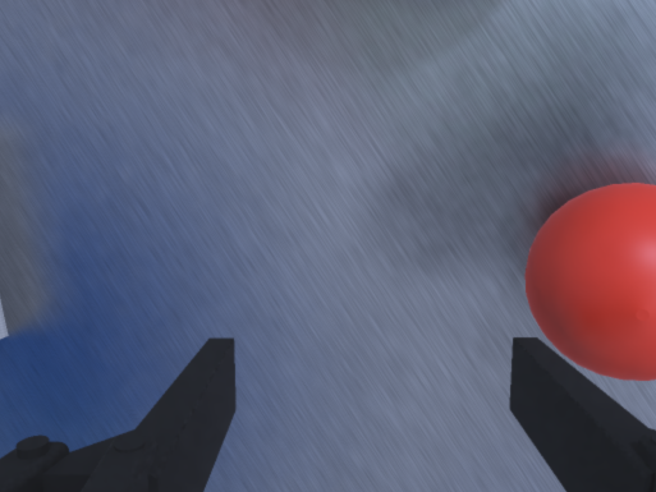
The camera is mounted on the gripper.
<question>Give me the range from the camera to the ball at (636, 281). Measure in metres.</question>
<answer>0.133m</answer>
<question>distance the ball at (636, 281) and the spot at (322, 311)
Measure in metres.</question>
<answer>0.127m</answer>
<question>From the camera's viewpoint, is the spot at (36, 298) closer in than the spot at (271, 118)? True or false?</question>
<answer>false</answer>
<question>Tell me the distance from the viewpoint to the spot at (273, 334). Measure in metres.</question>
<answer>0.243m</answer>
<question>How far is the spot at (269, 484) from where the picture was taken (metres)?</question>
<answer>0.265m</answer>
